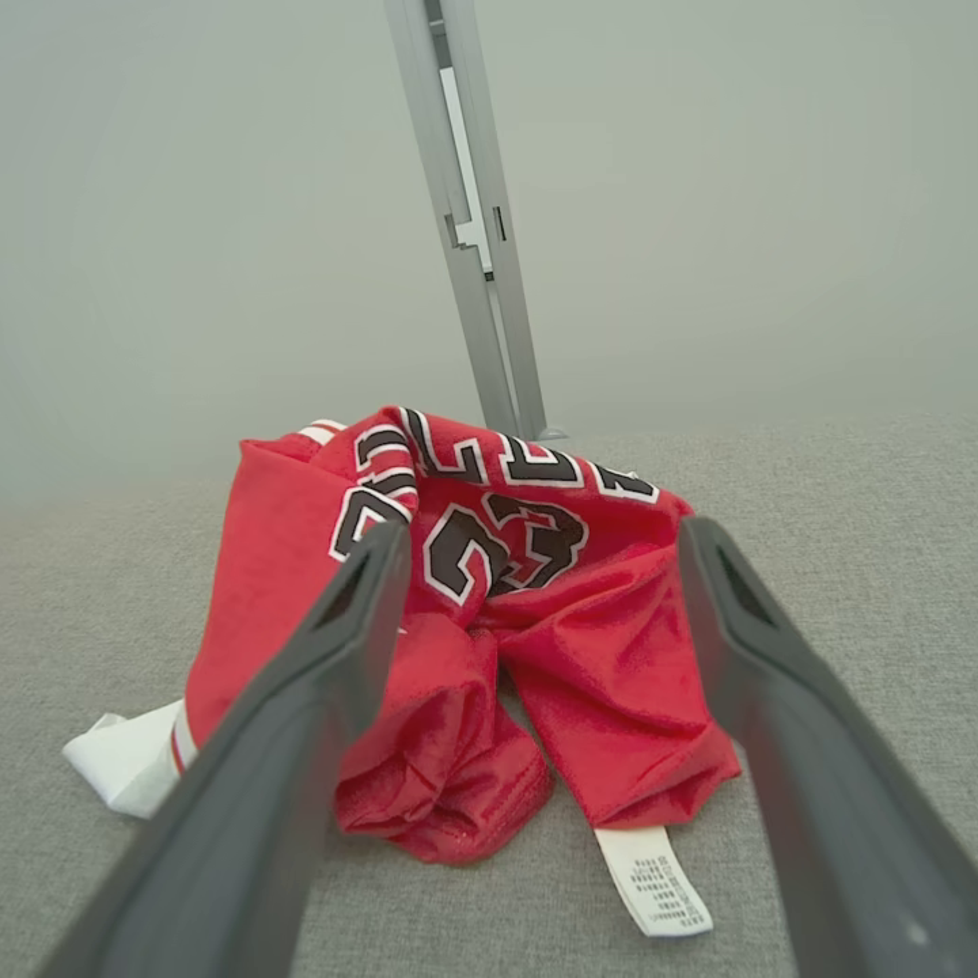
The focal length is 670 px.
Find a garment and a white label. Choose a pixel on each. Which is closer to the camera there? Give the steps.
Garment: at (546, 588), depth ≈ 24.5 cm
White label: at (655, 887), depth ≈ 18.6 cm
Compare the depths: 18.6 < 24.5
Closer: white label
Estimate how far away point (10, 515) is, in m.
0.579
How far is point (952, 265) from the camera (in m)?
0.654
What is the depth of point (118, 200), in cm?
76.7
